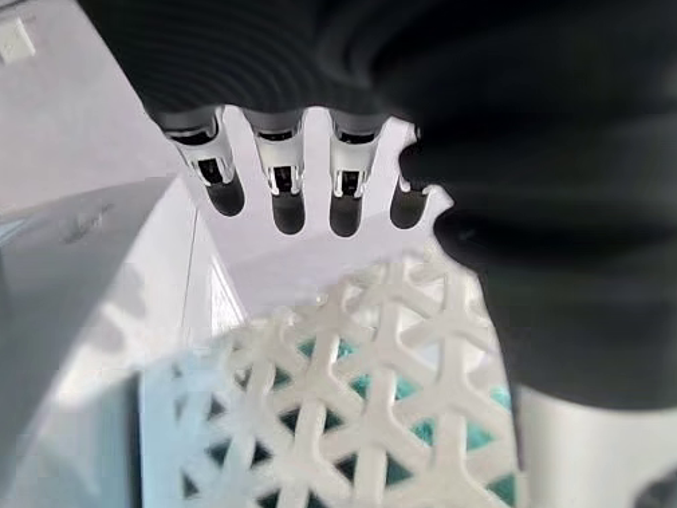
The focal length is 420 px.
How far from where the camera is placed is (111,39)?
0.077 meters

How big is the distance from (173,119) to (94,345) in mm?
90

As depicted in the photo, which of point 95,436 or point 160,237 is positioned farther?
point 160,237

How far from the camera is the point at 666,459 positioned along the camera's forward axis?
6.6cm

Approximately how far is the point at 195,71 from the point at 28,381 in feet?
0.384

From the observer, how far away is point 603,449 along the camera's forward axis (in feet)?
0.222

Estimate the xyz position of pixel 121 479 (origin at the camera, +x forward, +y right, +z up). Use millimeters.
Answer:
(132, -72, -74)

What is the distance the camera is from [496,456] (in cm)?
11.4

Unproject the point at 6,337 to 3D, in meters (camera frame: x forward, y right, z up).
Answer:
(0.156, -0.128, -0.032)

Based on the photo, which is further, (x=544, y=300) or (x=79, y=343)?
(x=79, y=343)

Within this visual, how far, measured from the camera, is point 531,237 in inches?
2.42

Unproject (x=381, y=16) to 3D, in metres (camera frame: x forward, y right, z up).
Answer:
(0.054, 0.005, 0.029)

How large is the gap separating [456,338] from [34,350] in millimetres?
149

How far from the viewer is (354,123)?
13.7cm

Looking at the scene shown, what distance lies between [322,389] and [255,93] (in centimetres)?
9.7

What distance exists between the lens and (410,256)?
18.4 cm

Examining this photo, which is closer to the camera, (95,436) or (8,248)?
(95,436)

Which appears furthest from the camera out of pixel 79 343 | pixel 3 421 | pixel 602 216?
pixel 79 343

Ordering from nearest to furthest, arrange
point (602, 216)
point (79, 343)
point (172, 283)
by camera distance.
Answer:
point (602, 216)
point (79, 343)
point (172, 283)

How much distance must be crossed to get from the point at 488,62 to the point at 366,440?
110mm

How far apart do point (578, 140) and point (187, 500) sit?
0.135 metres

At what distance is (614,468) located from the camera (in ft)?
0.225

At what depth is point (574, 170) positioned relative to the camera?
0.170 feet
